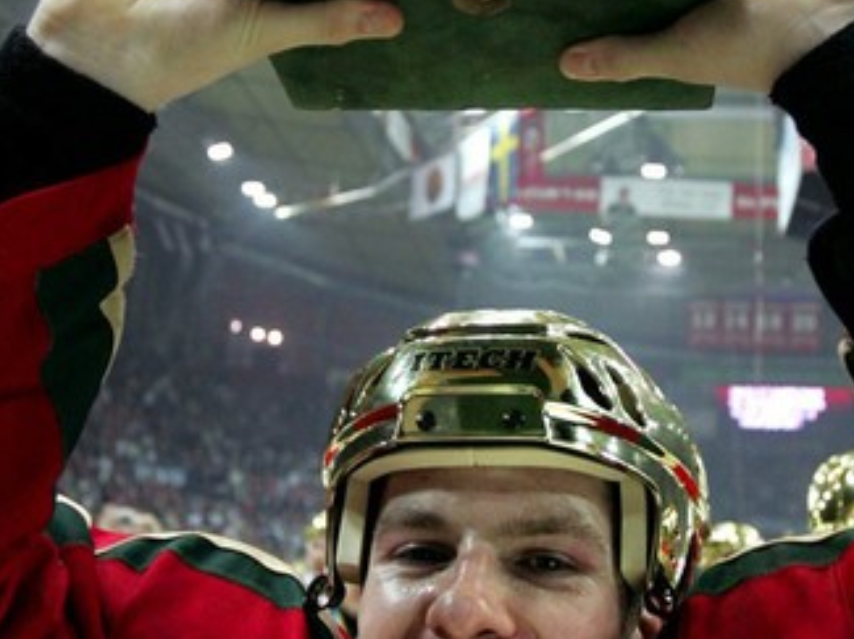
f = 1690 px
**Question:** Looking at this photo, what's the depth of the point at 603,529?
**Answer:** around 115.9 cm

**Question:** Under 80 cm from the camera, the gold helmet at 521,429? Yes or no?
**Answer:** no

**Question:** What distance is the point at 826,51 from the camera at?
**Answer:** around 94.4 cm

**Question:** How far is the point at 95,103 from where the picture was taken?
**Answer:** around 94.6 cm

